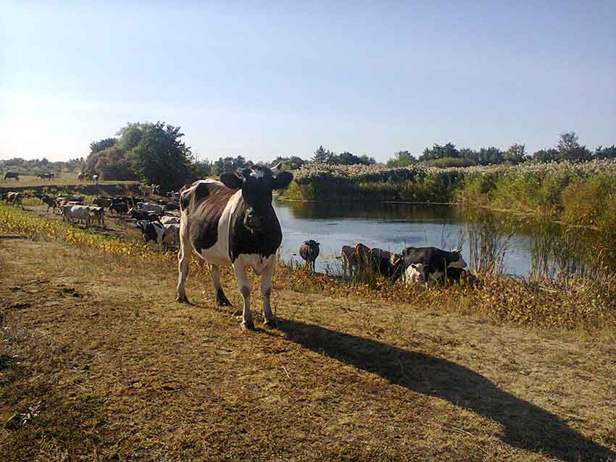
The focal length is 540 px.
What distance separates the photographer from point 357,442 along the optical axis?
3.76 metres

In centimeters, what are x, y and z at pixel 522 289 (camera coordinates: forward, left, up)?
(959, -382, -104)

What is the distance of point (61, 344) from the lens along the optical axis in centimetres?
523

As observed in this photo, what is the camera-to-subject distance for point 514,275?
13555mm

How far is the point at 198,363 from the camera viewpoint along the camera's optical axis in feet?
16.2

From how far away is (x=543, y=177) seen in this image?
1251 inches

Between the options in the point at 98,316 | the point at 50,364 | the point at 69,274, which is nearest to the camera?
the point at 50,364

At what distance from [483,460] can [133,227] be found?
19.6 m

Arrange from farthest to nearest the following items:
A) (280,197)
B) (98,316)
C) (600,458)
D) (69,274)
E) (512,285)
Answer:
(280,197) > (512,285) > (69,274) > (98,316) > (600,458)

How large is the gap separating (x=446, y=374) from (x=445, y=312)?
2.64 m

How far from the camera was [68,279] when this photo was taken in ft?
26.6

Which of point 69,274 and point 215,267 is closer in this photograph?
point 215,267

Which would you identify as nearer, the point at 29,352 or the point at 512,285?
the point at 29,352

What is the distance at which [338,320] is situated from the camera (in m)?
6.73

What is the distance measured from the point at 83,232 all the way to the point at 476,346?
14496 millimetres

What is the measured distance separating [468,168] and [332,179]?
11.7 m

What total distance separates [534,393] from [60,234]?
41.4 feet

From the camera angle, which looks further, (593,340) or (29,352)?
(593,340)

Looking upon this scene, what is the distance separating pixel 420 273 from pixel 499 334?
4970mm

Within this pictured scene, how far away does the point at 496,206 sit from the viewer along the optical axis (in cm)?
3500

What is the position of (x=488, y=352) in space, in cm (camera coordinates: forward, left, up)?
(574, -193, -130)

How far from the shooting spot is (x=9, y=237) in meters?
12.8

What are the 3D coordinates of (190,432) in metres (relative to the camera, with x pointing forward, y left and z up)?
(3.77, 0.83, -1.42)
